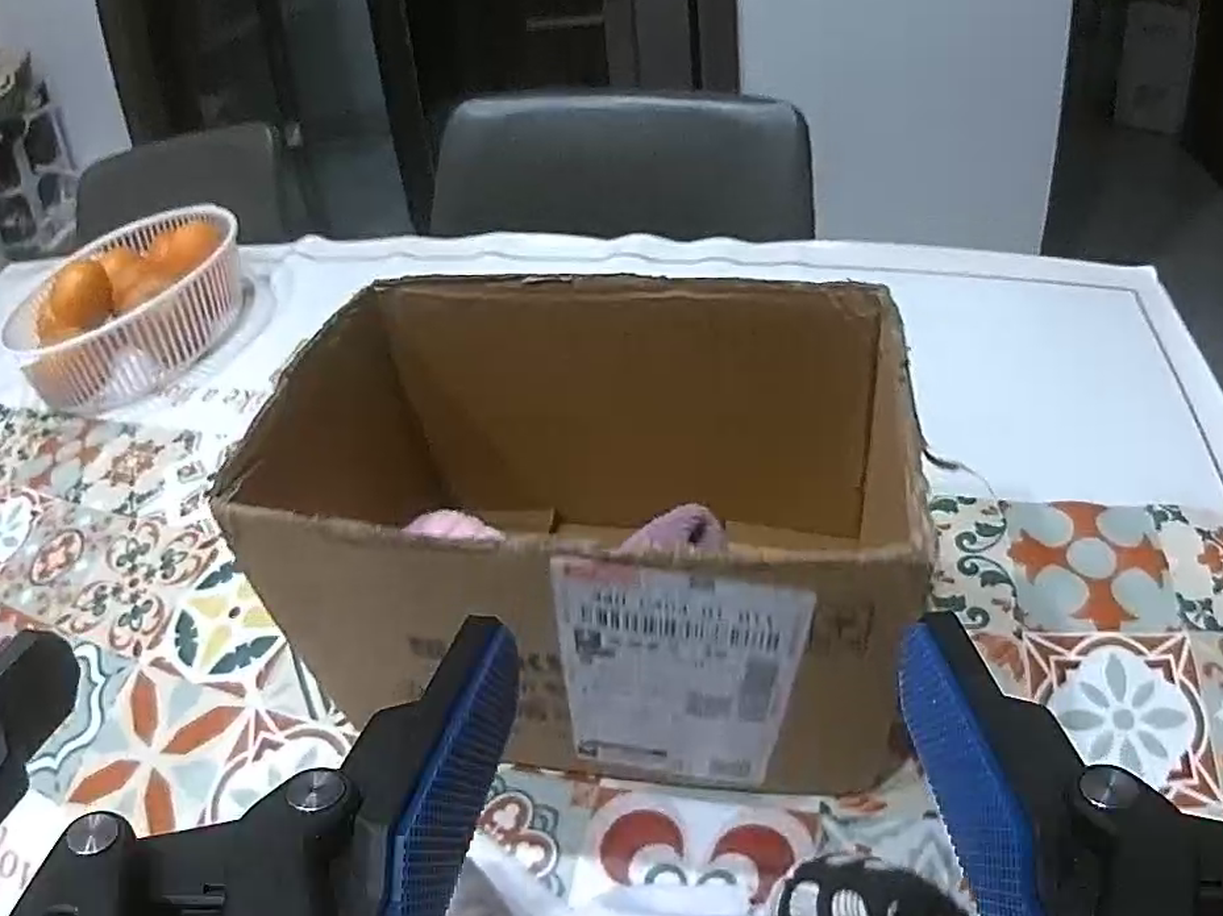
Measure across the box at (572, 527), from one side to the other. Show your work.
True span ~ 19.9 cm
Edges: (564, 767), (581, 276)
Apparent span = sqrt((581 - 564)**2 + (767 - 276)**2) = 491 px
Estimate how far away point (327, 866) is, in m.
0.07
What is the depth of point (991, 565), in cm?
39.0
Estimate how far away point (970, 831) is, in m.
0.08
